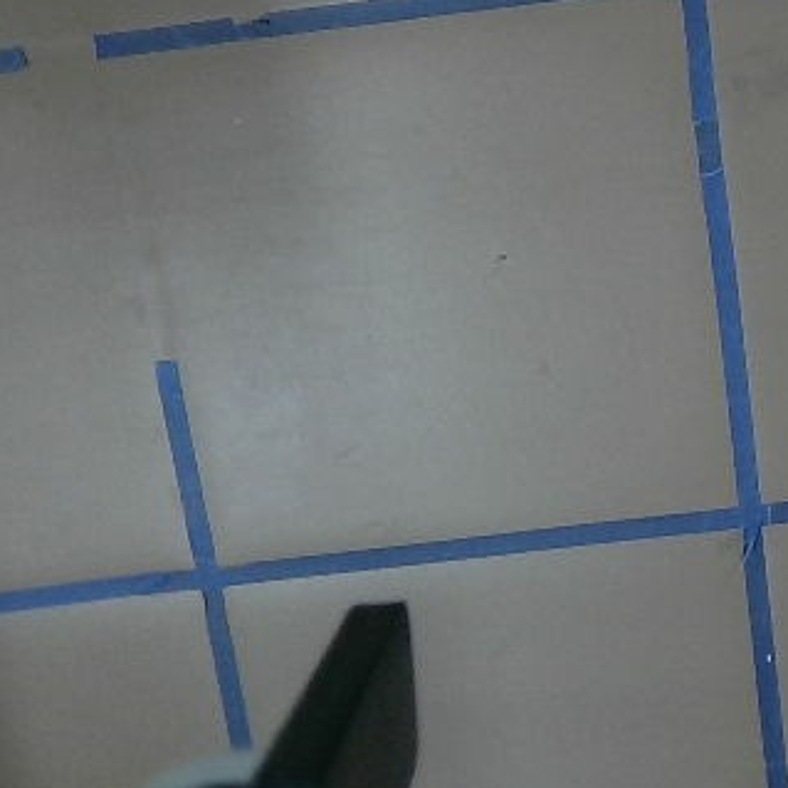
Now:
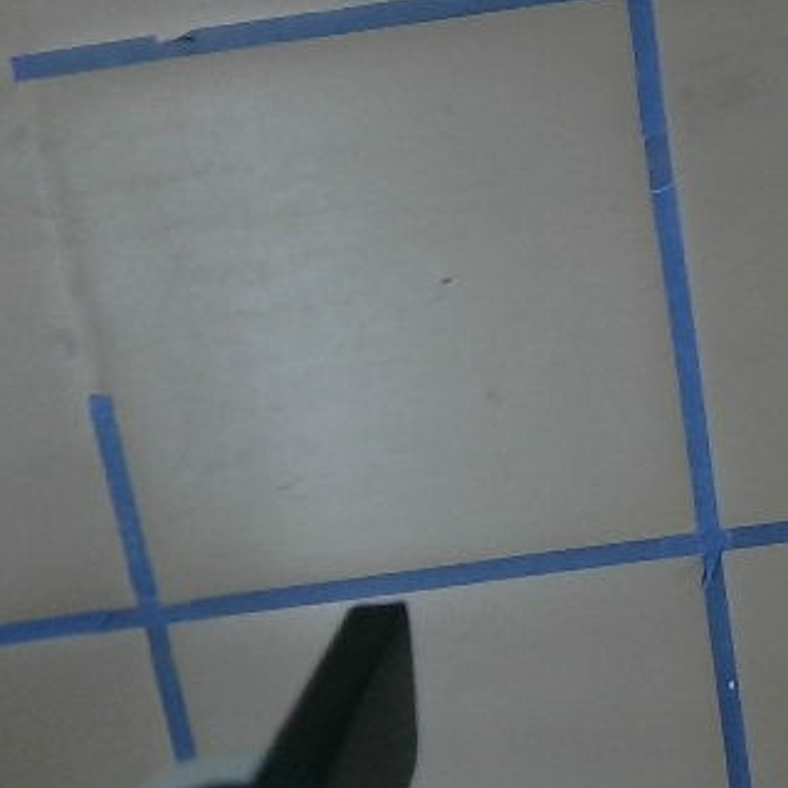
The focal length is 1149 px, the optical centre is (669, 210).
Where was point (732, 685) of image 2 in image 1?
[769, 658]
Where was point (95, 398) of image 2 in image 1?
[162, 364]
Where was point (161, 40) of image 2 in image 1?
[238, 23]
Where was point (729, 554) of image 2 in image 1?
[769, 529]
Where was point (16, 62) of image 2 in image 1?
[99, 41]
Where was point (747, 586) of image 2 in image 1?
[785, 561]
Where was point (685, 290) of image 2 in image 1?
[730, 270]
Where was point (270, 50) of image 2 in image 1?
[342, 34]
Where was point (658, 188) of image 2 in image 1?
[706, 172]
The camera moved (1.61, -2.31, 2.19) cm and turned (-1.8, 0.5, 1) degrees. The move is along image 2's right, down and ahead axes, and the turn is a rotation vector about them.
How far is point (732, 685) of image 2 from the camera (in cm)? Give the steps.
In image 1: (769, 658)
Lens distortion: small
Without the rotation = (769, 658) rotated by (1.8, -0.5, -1) degrees = (765, 615)
Disparity in y = 615 - 685 = -70 px
Pixels from centre = 615 - 210 = 405 px
Depth = (focal length · move down - pixels from centre · move ahead) / disparity = (1149 · (-2.31) - 405 · 2.19) / (-70) = (-2654.19 - 886.95) / (-70) = -3541.14 / (-70) = 50.6 cm
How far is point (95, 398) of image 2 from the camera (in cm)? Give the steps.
In image 1: (162, 364)
Lens distortion: small
Without the rotation = (162, 364) rotated by (1.8, -0.5, -1) degrees = (154, 337)
Disparity in y = 337 - 398 = -61 px
Pixels from centre = 337 - 210 = 127 px
Depth = (focal length · move down - pixels from centre · move ahead) / disparity = (1149 · (-2.31) - 127 · 2.19) / (-61) = (-2654.19 - 278.13) / (-61) = -2932.32 / (-61) = 48.1 cm
